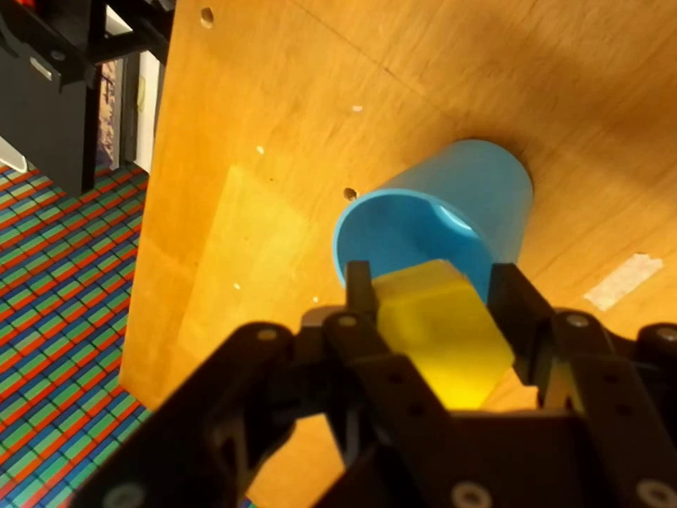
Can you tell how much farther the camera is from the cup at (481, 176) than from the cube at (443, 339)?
0.071m
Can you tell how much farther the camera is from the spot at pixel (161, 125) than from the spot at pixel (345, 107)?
0.091m
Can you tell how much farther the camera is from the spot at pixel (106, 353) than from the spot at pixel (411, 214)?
0.696m
